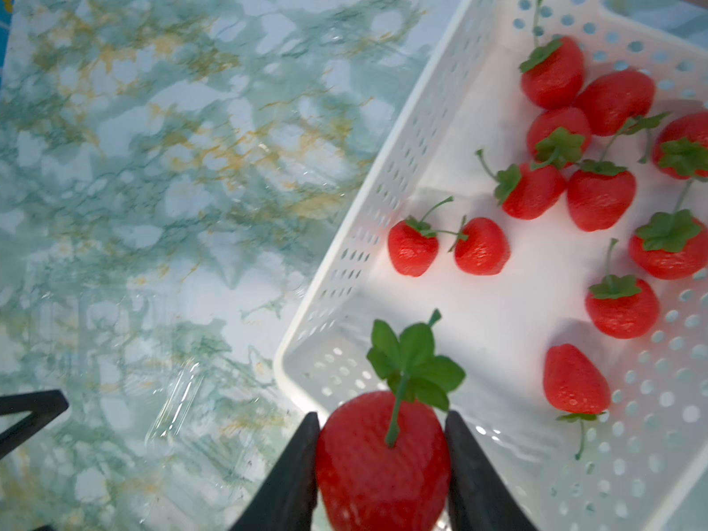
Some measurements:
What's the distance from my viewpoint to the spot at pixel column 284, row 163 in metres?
roughly 0.28 m
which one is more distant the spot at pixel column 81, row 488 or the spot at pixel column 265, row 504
the spot at pixel column 81, row 488
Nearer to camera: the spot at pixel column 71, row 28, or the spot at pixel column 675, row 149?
the spot at pixel column 675, row 149
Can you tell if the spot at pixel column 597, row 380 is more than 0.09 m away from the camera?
yes
